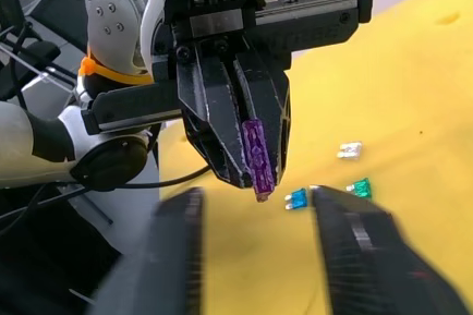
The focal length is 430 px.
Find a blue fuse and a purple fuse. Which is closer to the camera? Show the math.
Blue fuse: at (296, 200), depth: about 36.7 cm
Purple fuse: at (253, 129), depth: about 11.7 cm
Comparison: 11.7 < 36.7
Closer: purple fuse
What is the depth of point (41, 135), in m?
0.348
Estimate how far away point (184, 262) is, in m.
0.066
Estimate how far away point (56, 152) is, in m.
0.358
